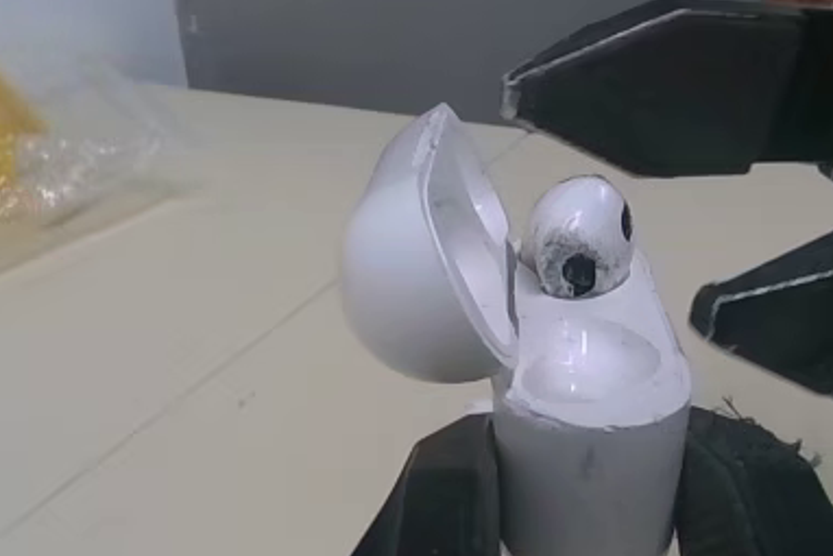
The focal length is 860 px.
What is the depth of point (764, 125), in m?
0.14
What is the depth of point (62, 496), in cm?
26.9
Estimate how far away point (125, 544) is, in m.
0.25
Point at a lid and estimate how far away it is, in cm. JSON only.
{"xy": [426, 254], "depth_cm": 8.1}
